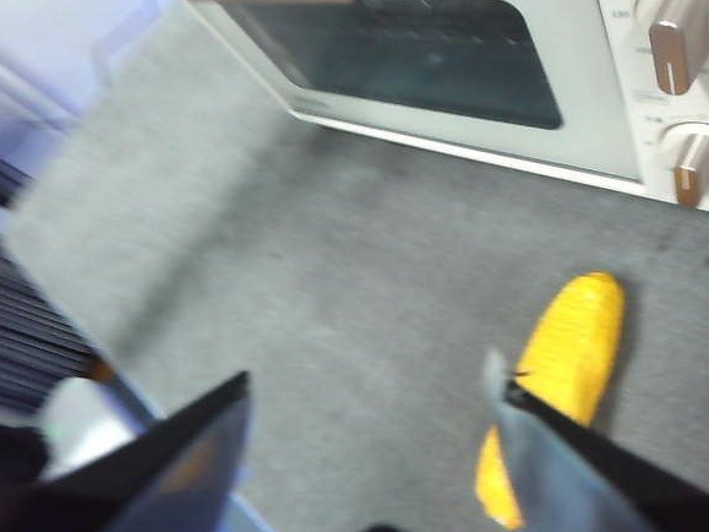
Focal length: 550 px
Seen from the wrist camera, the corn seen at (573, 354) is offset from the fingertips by 9.8 cm to the right.
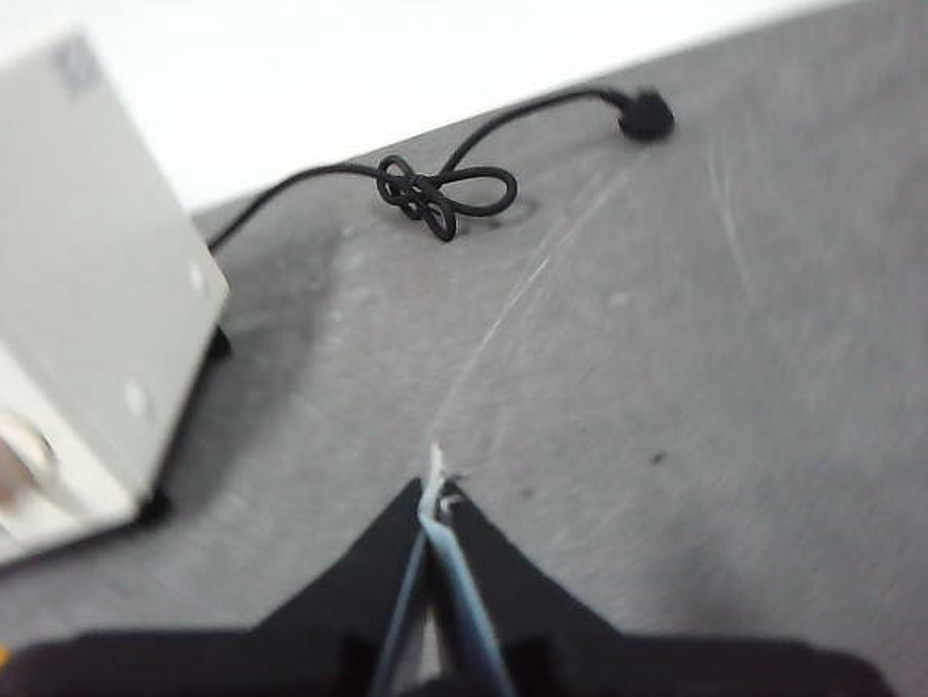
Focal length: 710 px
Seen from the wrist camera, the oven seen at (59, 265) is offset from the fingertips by 16.6 cm to the left.
